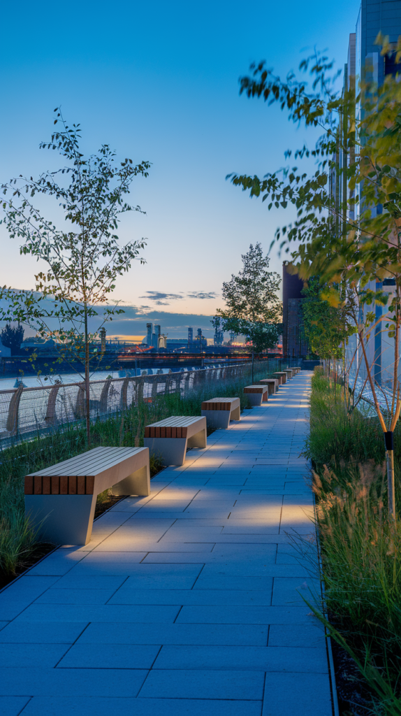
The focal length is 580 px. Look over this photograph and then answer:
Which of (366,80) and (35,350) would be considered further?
(35,350)

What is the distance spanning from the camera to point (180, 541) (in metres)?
4.77

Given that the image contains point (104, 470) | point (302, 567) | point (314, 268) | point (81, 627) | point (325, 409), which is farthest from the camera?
point (325, 409)

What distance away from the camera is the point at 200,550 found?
14.9 feet

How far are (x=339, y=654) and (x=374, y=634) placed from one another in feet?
0.71

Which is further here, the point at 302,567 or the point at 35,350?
the point at 35,350

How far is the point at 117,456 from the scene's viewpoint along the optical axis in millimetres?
5844

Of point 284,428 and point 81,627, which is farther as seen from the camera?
point 284,428

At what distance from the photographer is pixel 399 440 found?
6367 millimetres

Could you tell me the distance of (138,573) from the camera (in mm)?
4070

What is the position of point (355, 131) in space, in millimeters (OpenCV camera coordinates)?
(952, -1391, 3549)

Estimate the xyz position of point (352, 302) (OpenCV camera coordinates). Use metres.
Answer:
(2.09, -0.76, 7.93)

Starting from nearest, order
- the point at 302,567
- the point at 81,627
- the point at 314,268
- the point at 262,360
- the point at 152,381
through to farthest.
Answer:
the point at 314,268, the point at 81,627, the point at 302,567, the point at 152,381, the point at 262,360

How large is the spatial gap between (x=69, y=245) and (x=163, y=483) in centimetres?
345

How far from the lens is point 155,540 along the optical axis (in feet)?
15.9

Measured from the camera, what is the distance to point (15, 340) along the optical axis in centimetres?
1320

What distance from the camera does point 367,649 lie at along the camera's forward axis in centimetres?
261

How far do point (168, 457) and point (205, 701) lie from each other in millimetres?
5615

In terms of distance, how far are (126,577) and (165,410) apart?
295 inches

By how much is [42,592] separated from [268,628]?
153cm

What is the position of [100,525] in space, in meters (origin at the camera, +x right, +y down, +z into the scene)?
(-0.92, 1.54, 5.31)

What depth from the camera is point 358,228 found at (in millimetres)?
3014

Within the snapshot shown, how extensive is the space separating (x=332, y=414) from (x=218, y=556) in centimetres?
533
